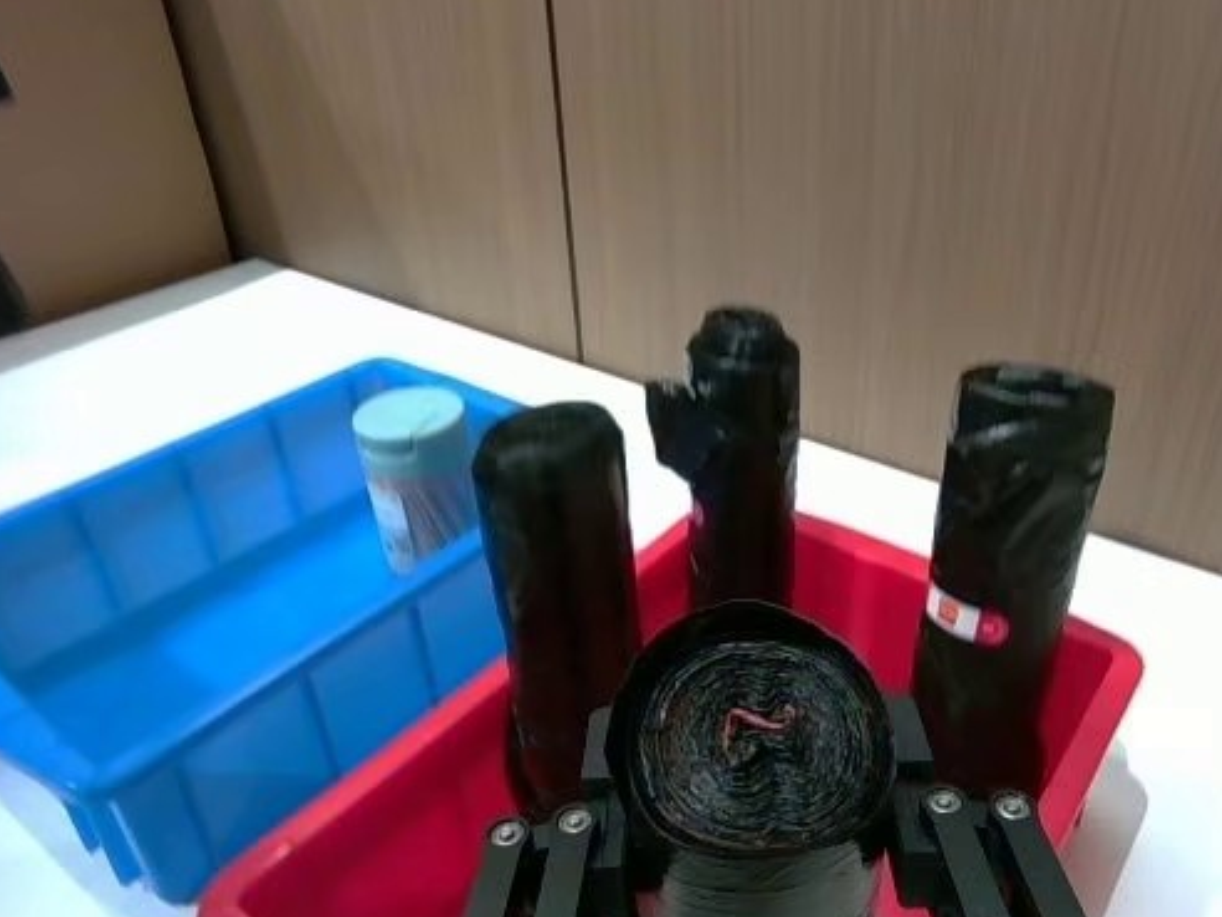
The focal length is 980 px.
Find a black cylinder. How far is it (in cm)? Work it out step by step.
Position in the image: (1024, 453)
Edge pixels: (931, 566), (1068, 592)
Apparent size = sqrt((1068 - 931)**2 + (592 - 566)**2) = 139 px
Actual size ~ 4.2 cm
Distance from the camera = focal length * actual size / apparent size = 980 * 4.2 / 139 = 29.6 cm
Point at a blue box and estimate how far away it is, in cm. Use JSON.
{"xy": [185, 639], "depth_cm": 42.6}
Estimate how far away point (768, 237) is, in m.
0.542
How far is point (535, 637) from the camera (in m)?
0.275
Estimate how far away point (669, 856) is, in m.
0.134
